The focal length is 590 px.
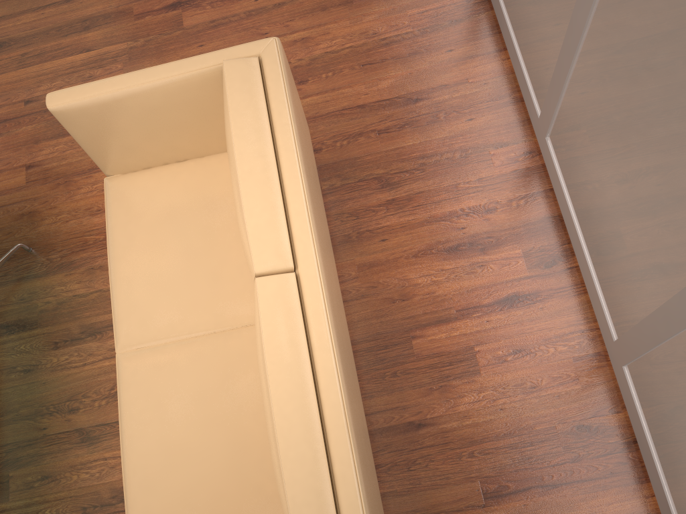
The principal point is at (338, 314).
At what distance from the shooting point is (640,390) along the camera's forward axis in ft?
6.98

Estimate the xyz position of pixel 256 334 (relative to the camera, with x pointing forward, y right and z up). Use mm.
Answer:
(1751, -244, -59)

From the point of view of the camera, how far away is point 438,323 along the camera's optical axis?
8.18 feet

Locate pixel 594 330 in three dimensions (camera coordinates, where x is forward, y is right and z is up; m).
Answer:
(2.40, 1.04, -0.06)

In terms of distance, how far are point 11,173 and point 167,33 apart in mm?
1090

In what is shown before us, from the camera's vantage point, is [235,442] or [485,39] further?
[485,39]

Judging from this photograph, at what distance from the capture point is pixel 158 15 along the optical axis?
3176 mm

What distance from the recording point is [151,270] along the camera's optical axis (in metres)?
2.26

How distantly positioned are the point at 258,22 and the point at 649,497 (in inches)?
112

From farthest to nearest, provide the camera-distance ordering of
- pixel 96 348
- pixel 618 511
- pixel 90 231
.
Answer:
1. pixel 90 231
2. pixel 96 348
3. pixel 618 511

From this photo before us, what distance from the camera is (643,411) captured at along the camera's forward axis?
2139 mm

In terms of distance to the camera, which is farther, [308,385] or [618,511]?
[618,511]

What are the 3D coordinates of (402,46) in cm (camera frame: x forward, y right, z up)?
(291, 31, 132)

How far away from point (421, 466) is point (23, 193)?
2.34 meters

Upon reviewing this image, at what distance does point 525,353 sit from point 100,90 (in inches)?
74.2

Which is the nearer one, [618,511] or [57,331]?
[618,511]

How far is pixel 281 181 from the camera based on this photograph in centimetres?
188

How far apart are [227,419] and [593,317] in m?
1.52

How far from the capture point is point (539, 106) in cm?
254

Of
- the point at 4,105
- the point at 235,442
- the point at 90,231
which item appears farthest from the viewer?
the point at 4,105

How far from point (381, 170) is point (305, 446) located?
1552mm

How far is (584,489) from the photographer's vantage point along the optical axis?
2.24 meters

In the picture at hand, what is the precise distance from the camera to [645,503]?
220 centimetres
